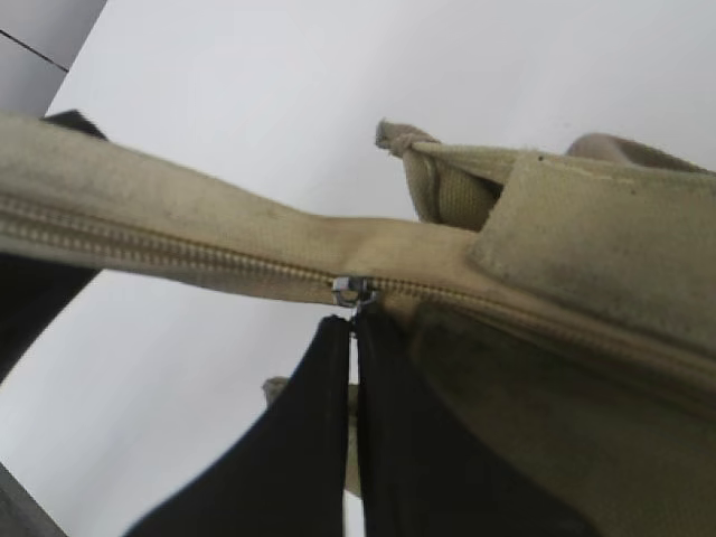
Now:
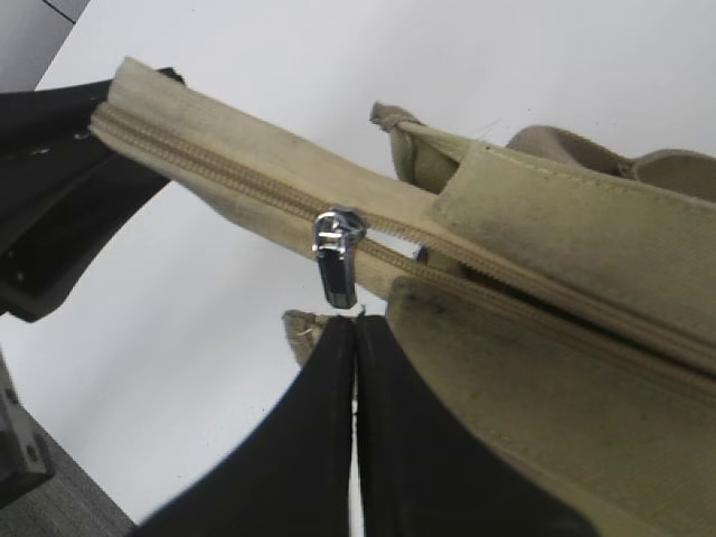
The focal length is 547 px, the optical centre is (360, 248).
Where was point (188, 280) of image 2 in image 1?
[193, 331]
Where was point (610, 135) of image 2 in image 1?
[664, 131]
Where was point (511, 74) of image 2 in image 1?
[538, 71]
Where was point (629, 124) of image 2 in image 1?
[686, 116]
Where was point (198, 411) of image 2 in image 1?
hidden
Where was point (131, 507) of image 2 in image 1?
out of view
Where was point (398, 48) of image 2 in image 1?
[406, 56]
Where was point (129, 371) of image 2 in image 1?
[135, 438]
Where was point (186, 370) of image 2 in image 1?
[196, 434]
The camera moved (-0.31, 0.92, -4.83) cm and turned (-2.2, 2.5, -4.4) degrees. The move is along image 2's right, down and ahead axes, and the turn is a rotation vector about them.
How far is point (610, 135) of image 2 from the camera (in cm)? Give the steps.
Same point in image 1: (664, 131)
Lens distortion: small
Corrected for the turn = (664, 131) rotated by (2.2, -2.5, 4.4) degrees = (644, 134)
Shift in x = 644 − 610 = 34 px
Pixels from centre = 644 − 360 = 284 px
Depth = (focal length × move right − pixels from centre × move ahead) ÷ shift = (547 × (-0.31) − 284 × (-4.83)) ÷ 34 = (-169.57 − (-1371.72)) ÷ 34 = 1202.15 ÷ 34 = 35.4 cm
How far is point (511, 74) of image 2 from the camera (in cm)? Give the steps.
Same point in image 1: (538, 71)
Lens distortion: small
Corrected for the turn = (538, 71) rotated by (2.2, -2.5, 4.4) degrees = (528, 63)
Shift in x = 528 − 511 = 17 px
Pixels from centre = 528 − 360 = 168 px
Depth = (focal length × move right − pixels from centre × move ahead) ÷ shift = (547 × (-0.31) − 168 × (-4.83)) ÷ 17 = (-169.57 − (-811.44)) ÷ 17 = 641.87 ÷ 17 = 37.8 cm
